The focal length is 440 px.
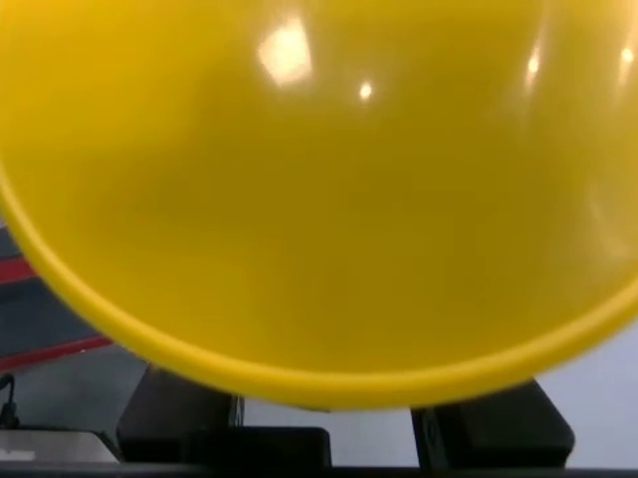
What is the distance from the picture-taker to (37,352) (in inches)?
38.09

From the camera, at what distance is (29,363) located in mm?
1001

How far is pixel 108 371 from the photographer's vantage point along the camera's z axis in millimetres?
1065

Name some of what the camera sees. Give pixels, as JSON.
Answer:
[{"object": "yellow lid", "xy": [351, 199]}]

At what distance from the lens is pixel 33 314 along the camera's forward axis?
976mm

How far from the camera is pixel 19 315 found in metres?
0.968

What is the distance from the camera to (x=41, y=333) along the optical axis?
97.1 centimetres

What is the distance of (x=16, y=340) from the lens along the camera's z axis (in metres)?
0.952

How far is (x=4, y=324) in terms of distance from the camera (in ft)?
3.130
